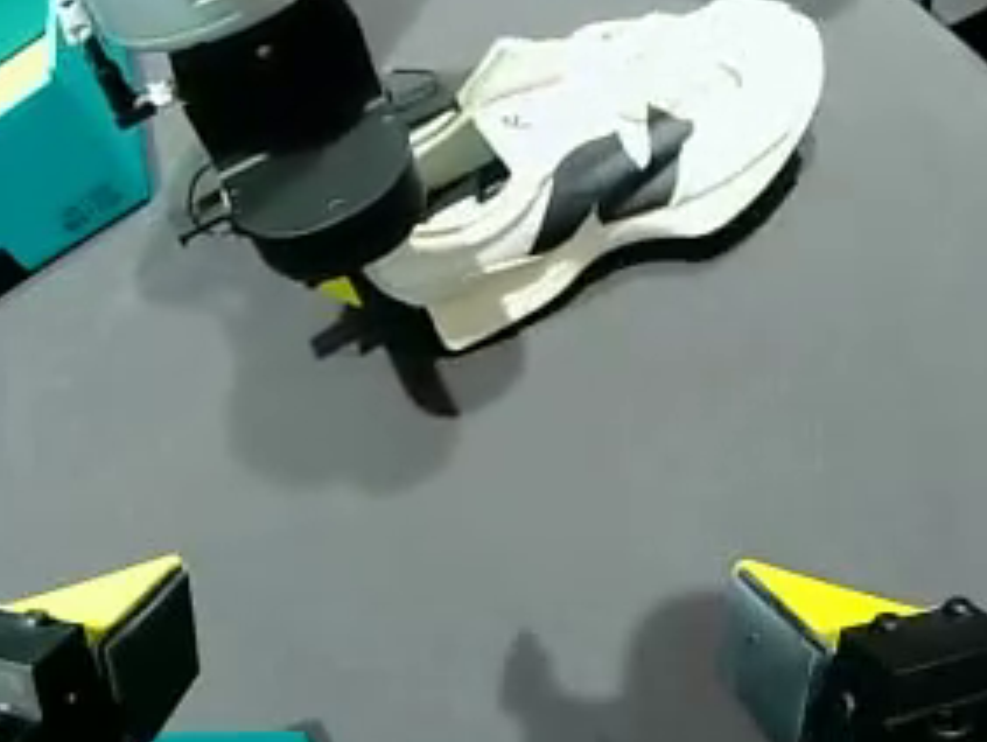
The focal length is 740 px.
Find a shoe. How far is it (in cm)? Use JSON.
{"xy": [624, 134], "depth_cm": 35.4}
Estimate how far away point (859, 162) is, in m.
0.434
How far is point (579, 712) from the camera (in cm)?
31.3
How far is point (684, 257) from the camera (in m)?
0.422
